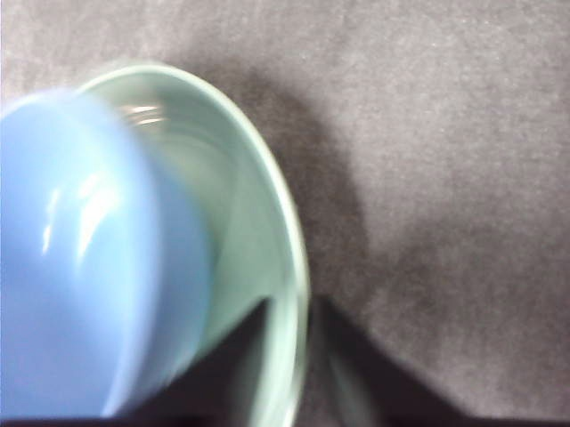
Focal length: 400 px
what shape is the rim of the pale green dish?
Curved, round or oval
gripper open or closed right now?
Partly open, small gap between fingers
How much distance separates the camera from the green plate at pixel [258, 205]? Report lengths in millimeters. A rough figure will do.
142
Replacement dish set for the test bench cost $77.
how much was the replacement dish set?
The replacement dish set cost $77.
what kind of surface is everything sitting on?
It's a plain grey-brown surface that looks like fabric.
